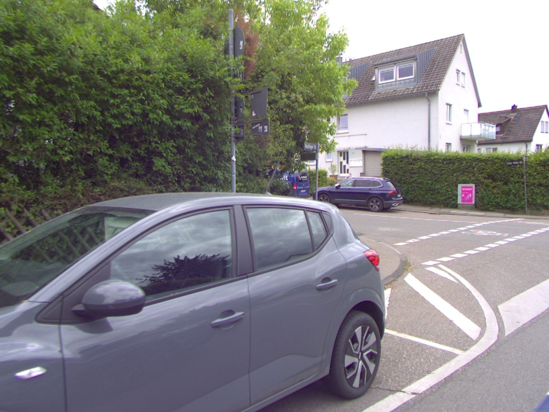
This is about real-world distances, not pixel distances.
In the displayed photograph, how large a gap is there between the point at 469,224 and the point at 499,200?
7.05 meters

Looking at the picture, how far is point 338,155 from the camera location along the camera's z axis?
3309 cm

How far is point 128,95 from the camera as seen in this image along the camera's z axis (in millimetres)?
5361

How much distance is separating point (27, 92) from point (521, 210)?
74.2ft

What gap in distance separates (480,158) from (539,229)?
791 cm

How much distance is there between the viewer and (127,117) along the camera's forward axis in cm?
524

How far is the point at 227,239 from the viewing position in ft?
12.7

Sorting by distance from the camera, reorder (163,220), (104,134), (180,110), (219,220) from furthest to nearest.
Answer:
(180,110)
(104,134)
(219,220)
(163,220)

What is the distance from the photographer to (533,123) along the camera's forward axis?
5102 centimetres

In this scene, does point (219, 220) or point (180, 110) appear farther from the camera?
point (180, 110)

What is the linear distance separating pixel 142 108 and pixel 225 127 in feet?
6.37

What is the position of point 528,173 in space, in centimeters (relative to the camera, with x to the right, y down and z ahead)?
(1246, -156, 2097)

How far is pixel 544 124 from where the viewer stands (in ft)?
169

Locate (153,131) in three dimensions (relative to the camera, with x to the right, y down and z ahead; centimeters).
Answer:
(-176, -103, 563)

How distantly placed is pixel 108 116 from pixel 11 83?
118cm

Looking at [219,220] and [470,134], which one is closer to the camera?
[219,220]

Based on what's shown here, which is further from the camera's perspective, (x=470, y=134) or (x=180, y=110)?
(x=470, y=134)

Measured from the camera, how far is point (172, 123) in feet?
18.9

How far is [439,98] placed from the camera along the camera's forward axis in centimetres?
2794

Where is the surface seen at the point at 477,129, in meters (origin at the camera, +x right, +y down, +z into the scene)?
(15.09, -5.54, 31.38)

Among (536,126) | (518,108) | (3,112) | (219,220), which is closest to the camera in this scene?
(219,220)

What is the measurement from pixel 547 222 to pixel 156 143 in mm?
16076

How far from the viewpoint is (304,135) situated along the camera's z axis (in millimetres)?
12462
